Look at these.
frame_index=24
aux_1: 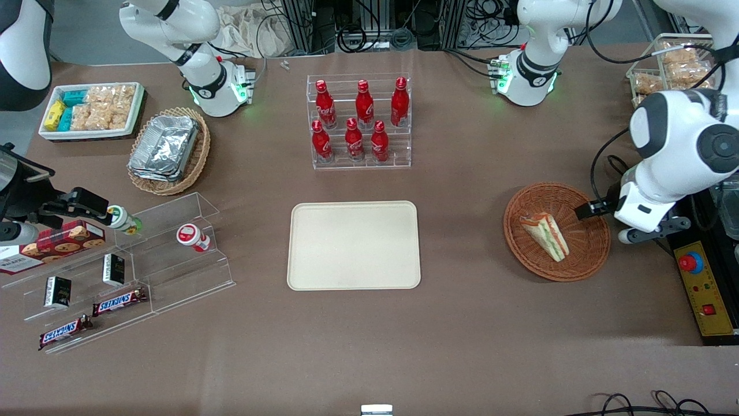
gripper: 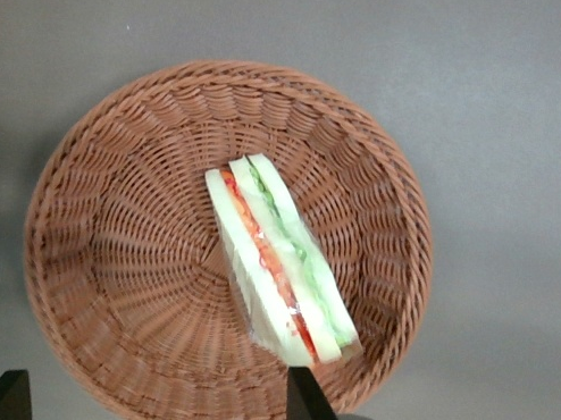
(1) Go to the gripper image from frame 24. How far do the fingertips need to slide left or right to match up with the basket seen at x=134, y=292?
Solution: 2.2 in to the left
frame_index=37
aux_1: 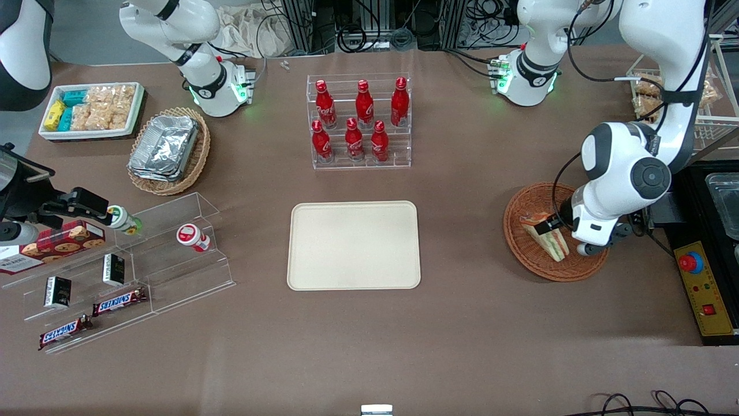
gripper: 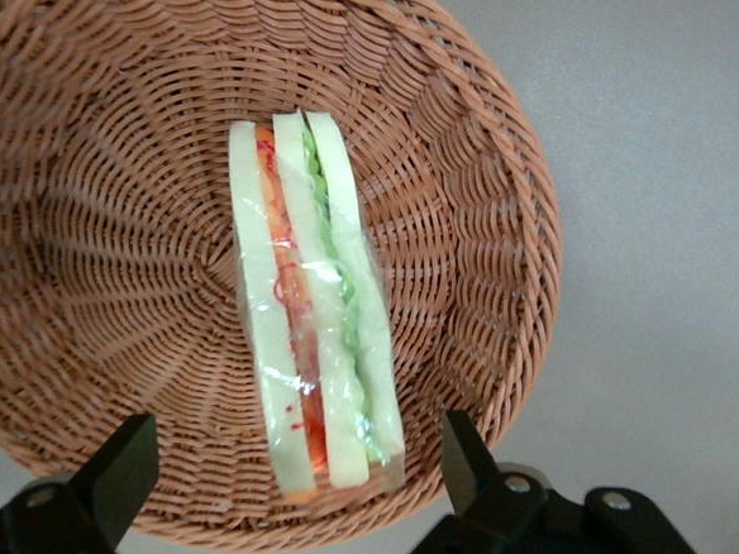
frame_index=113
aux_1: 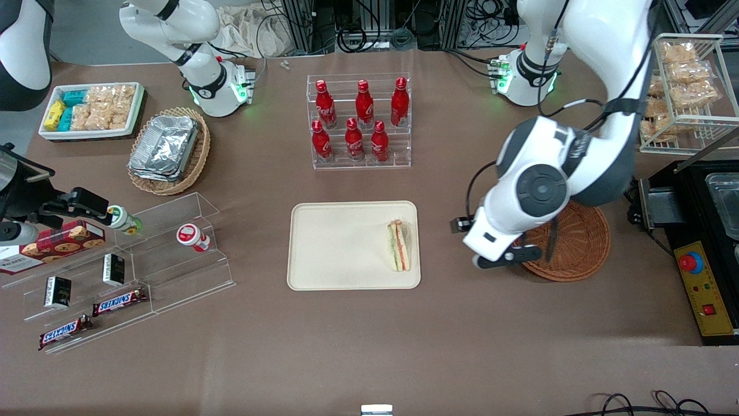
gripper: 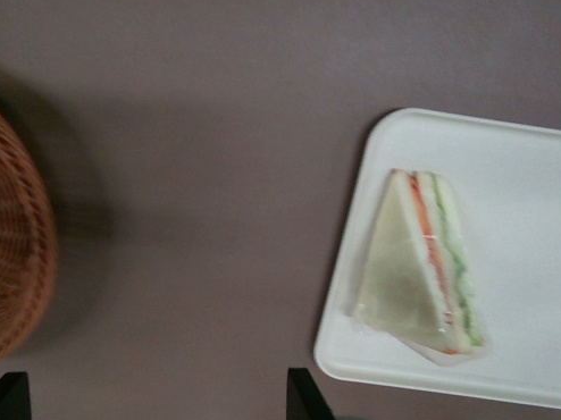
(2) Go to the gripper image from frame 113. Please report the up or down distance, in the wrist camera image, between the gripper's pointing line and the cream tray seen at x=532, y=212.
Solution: 1.1 in up
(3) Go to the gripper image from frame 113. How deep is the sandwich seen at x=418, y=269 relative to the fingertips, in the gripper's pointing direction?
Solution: about 8.4 in
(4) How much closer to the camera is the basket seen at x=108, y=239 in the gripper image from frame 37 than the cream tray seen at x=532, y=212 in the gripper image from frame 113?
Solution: 5.3 in
